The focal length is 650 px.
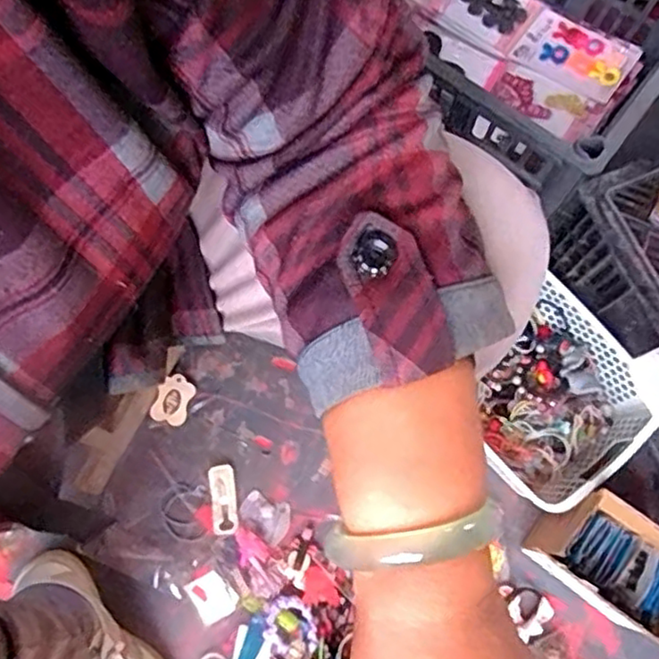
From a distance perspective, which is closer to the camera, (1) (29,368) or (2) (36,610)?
(1) (29,368)

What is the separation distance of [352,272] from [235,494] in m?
0.550

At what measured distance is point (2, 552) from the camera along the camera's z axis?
2.403 ft

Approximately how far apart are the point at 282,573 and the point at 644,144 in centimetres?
74.4

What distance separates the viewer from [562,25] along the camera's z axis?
0.866m

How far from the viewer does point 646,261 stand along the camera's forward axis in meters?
0.663

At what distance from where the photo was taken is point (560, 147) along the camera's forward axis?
1.966ft

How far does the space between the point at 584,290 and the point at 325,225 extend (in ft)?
1.856

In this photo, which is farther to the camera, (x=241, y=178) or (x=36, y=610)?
(x=36, y=610)

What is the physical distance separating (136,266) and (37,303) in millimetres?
50

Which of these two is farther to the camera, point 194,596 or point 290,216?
point 194,596

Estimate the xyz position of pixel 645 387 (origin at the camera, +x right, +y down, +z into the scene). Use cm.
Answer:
(31.5, 5.8, 65.1)

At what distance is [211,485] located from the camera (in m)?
0.759

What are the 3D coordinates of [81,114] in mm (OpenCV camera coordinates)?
(-84, -73, 221)

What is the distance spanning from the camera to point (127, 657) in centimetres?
66.4

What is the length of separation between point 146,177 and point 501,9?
783mm

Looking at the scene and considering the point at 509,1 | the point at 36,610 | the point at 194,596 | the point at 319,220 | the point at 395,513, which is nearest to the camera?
the point at 395,513

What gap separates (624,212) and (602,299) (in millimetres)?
108

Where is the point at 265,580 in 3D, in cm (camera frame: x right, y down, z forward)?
(-7.0, 27.7, 72.0)

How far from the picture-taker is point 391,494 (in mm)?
255

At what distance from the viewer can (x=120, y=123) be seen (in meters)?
0.232

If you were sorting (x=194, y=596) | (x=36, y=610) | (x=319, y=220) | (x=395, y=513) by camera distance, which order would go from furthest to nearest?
1. (x=194, y=596)
2. (x=36, y=610)
3. (x=319, y=220)
4. (x=395, y=513)

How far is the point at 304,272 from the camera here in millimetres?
286
